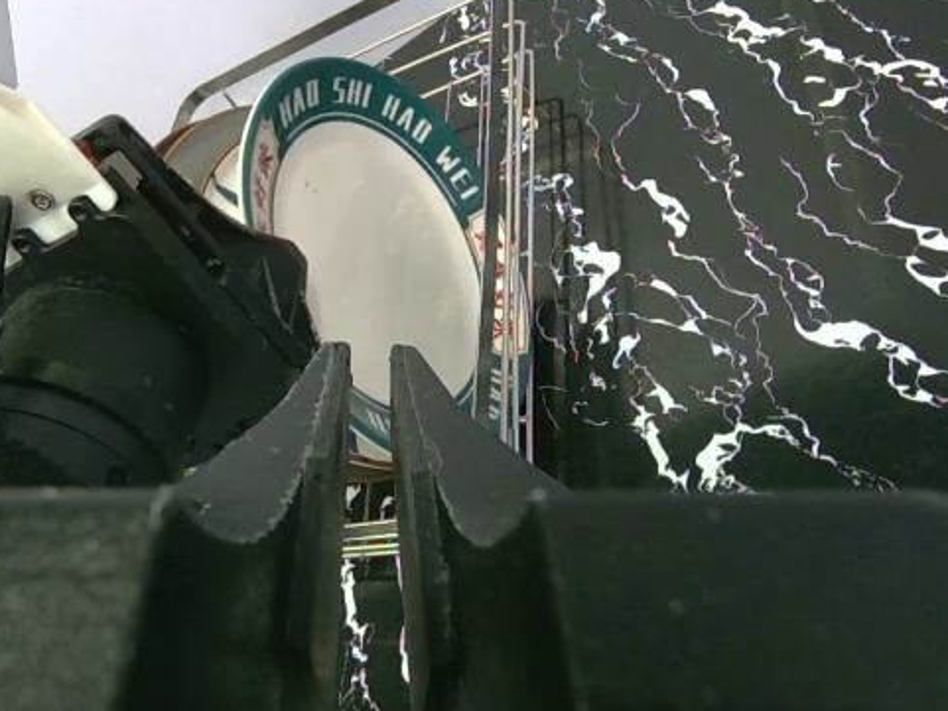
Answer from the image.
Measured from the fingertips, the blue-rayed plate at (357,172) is 0.23 metres away.
